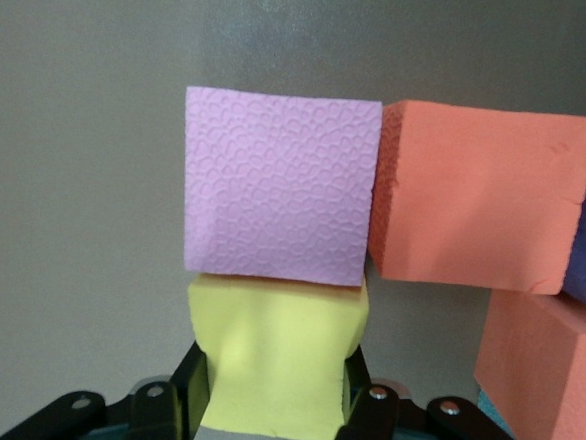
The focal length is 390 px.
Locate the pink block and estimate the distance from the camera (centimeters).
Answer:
[276, 184], 12.3 centimeters

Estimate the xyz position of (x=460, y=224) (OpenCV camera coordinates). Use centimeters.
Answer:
(5.5, 0.1, 12.5)

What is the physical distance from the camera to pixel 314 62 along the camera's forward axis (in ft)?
0.563

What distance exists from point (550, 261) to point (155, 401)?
5.20 inches

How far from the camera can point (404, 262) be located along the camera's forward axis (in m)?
0.129

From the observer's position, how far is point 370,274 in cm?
19.3

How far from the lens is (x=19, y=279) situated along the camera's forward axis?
20.4 cm

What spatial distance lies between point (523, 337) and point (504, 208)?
7.2cm

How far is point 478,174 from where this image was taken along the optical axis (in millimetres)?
122

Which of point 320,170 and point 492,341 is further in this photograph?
point 492,341

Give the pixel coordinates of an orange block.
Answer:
[478,201]

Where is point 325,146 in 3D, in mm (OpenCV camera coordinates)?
(10, -23, 119)

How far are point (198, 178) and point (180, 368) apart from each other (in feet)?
0.214

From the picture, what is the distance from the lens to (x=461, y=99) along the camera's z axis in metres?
0.171

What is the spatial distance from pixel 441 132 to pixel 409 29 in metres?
0.073

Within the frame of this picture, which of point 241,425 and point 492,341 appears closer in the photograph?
point 241,425

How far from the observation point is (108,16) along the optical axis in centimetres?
17.2

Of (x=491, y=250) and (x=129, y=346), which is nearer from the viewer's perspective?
(x=491, y=250)

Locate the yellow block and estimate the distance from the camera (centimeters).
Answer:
(276, 354), 13.5 centimeters

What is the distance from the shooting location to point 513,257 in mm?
127
